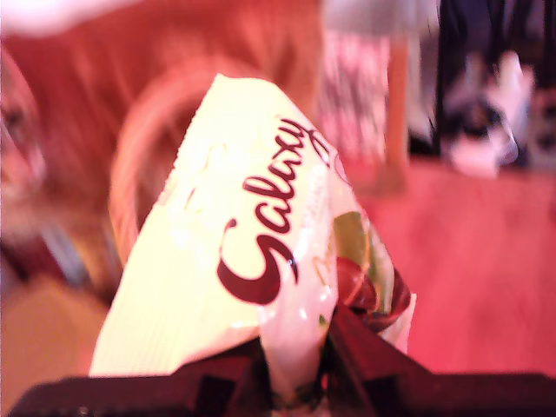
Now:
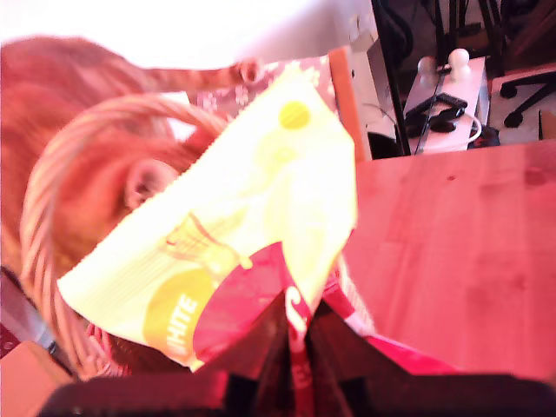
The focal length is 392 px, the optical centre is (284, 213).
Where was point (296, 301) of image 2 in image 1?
moved
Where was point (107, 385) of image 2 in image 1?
on the gripper
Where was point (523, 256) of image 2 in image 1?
out of view
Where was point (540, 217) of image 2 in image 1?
out of view
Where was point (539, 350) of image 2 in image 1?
out of view
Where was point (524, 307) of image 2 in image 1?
out of view
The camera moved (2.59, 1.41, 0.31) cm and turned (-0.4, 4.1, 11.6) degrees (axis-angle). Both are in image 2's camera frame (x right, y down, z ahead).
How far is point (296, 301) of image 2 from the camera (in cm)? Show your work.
Same point in image 1: it moved, so can't triangulate
Depth ~ 10.5 cm
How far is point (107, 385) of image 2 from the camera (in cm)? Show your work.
Same point in image 1: it moves with the camera, so can't triangulate
Depth ~ 5.7 cm
